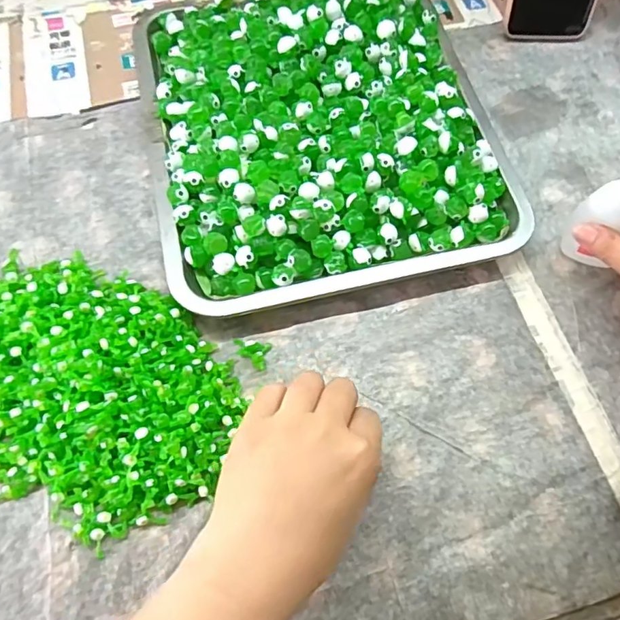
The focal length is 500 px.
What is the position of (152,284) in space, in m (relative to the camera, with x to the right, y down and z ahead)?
(-0.111, -0.018, 0.367)

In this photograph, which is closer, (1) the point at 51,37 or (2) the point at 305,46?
(2) the point at 305,46

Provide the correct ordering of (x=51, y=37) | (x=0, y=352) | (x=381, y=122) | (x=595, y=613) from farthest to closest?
(x=51, y=37)
(x=381, y=122)
(x=0, y=352)
(x=595, y=613)

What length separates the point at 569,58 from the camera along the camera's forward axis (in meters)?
0.447

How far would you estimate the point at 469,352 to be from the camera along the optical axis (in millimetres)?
334

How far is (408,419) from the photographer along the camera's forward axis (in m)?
0.317

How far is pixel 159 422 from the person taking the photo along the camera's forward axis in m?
0.301

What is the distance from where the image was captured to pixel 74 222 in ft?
1.280

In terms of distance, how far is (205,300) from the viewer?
0.340 meters

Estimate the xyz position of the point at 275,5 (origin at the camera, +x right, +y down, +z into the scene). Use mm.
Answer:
(-28, -252, 434)

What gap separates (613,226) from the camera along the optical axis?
0.324 metres

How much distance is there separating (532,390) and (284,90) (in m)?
0.286

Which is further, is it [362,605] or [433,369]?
[433,369]

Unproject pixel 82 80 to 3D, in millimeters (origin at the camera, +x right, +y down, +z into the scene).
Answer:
(-194, -195, 455)

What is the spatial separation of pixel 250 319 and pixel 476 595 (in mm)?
219

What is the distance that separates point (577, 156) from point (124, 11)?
0.425 metres

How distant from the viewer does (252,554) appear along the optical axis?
0.208 m

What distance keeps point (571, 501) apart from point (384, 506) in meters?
0.112

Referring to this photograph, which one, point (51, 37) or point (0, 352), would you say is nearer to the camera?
point (0, 352)

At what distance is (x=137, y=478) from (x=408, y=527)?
0.159m

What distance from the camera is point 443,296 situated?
1.164 ft

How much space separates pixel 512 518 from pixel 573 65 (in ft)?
1.283

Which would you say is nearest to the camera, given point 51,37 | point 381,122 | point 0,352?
point 0,352
